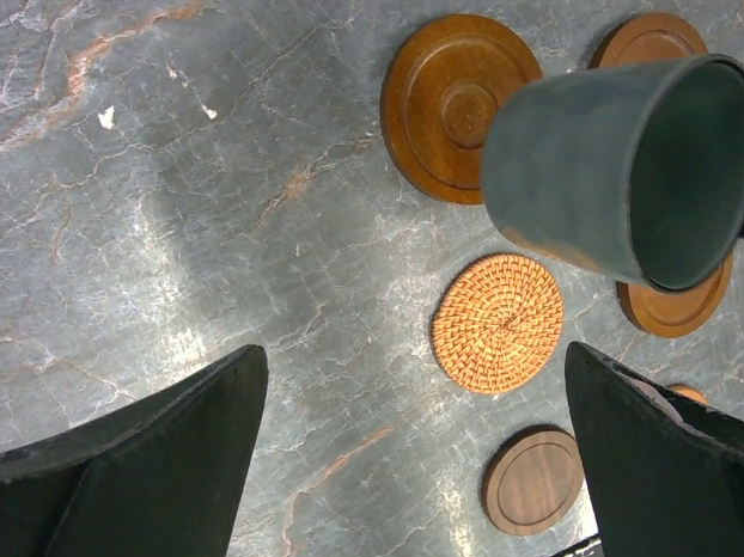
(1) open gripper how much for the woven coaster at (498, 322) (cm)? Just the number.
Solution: 9.9
